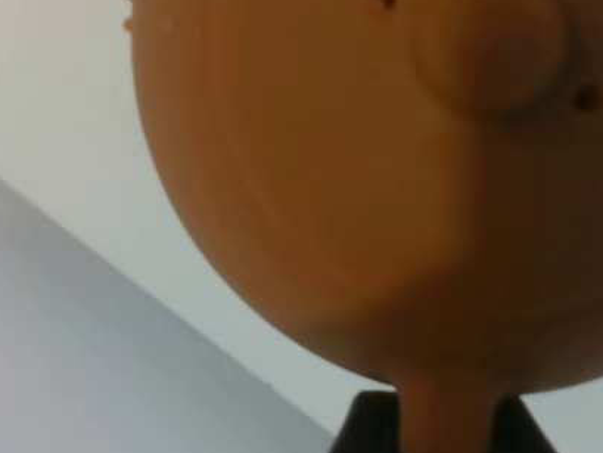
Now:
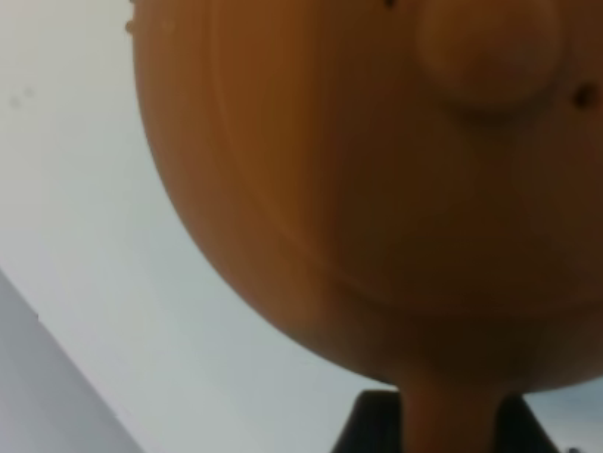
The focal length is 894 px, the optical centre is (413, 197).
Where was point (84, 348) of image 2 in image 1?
[331, 412]
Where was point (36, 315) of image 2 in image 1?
[278, 390]
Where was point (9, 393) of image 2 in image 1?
out of view
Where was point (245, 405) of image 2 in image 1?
hidden
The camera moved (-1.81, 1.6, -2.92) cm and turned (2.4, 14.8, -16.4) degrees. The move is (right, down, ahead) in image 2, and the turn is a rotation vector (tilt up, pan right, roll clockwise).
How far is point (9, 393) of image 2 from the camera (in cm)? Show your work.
Same point in image 1: out of view, so can't triangulate
Depth ≈ 39.8 cm
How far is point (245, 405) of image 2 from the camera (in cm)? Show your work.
Same point in image 1: hidden, so can't triangulate
Depth ≈ 36.3 cm
